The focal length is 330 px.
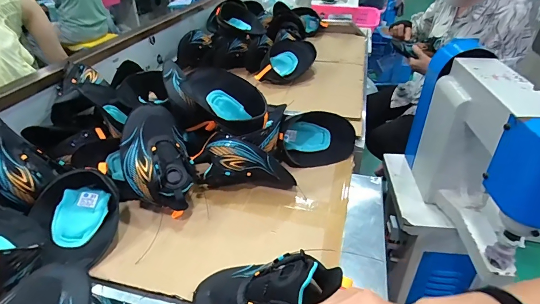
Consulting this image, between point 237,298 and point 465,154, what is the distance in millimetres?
591

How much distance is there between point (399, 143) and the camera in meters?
1.293

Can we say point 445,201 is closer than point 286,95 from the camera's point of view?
Yes

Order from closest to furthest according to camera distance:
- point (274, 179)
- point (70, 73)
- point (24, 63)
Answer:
point (274, 179)
point (70, 73)
point (24, 63)

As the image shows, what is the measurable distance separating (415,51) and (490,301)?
3.725 ft

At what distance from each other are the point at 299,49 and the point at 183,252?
2.579ft

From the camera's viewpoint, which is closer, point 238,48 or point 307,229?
point 307,229

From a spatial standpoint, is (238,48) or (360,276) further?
(238,48)

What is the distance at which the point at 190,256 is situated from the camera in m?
0.521

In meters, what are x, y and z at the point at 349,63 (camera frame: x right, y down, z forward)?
(0.303, -0.333, 1.263)

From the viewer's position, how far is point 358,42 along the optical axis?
4.884 feet

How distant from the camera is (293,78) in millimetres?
1075

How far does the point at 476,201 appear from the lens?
0.764 m

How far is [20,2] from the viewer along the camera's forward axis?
1.368 m

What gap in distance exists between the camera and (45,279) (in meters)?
0.377

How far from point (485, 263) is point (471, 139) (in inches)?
9.85

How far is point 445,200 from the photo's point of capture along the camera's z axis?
77.9cm

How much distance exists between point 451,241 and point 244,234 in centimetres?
50.5

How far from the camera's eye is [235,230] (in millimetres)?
572

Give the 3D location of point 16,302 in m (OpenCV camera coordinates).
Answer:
(-0.269, 0.160, 0.354)

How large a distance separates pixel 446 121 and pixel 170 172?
1.907ft

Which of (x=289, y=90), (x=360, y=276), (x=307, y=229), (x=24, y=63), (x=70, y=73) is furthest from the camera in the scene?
(x=24, y=63)

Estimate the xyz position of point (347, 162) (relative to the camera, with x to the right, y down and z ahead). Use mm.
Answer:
(175, 24, 754)
